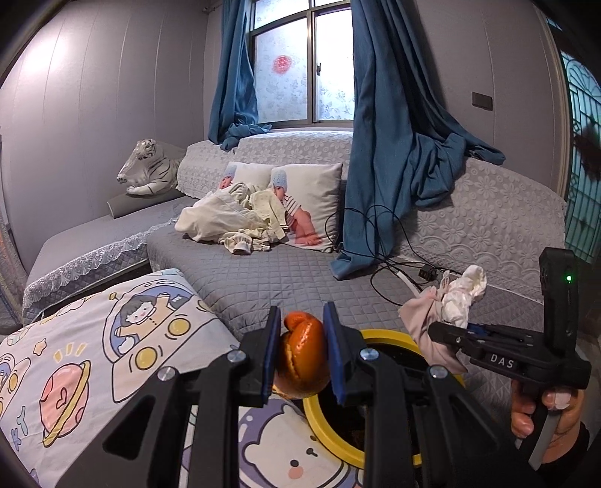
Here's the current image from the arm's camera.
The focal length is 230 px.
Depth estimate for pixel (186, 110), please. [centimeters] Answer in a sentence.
Pixel (186, 110) lies at roughly 183.4 cm from the camera.
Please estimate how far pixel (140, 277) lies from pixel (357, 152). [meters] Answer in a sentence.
The distance of pixel (140, 277) from pixel (357, 152) is about 0.895 m.
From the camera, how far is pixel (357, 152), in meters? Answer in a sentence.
The distance from the camera to pixel (357, 152) is 0.874 m.
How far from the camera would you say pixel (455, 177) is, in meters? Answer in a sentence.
Looking through the camera, pixel (455, 177) is about 0.728 m away.
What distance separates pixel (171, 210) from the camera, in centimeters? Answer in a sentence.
Pixel (171, 210) lies at roughly 146.6 cm from the camera.
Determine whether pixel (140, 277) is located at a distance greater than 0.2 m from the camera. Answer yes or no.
Yes
